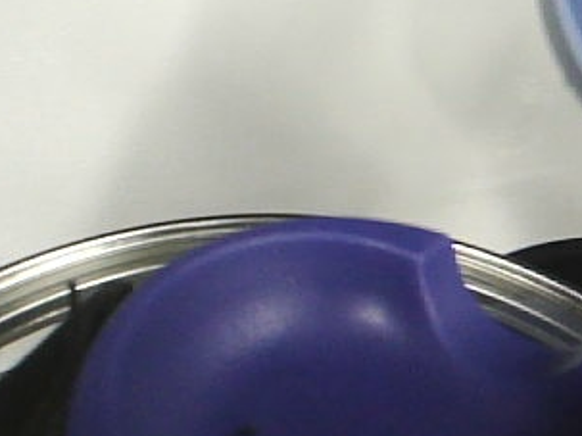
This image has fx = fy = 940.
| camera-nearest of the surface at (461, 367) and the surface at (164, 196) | the surface at (461, 367) |
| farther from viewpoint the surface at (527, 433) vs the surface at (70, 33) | the surface at (70, 33) |
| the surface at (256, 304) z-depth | 10.9 cm |
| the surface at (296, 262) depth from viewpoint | 11.2 cm |
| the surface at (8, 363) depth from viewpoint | 20.1 cm |
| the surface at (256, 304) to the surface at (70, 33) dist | 31.7 cm |
